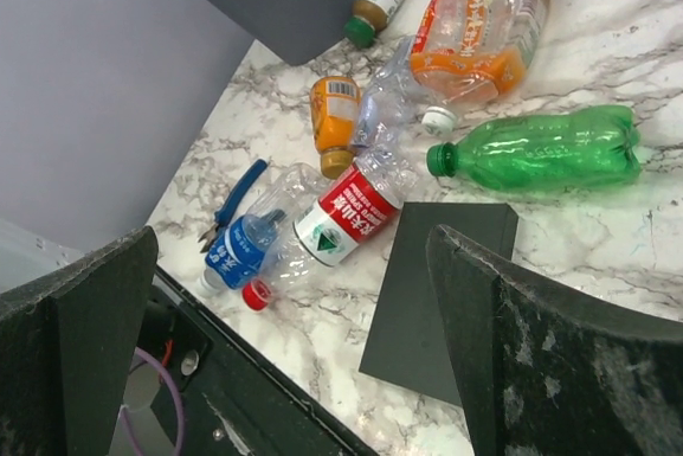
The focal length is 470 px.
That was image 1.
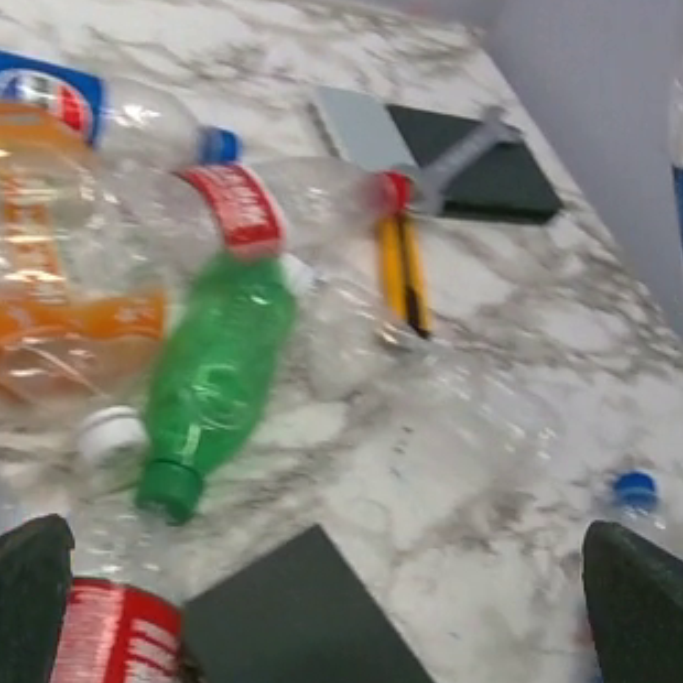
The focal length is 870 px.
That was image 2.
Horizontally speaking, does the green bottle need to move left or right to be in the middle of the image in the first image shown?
left
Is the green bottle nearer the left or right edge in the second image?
left
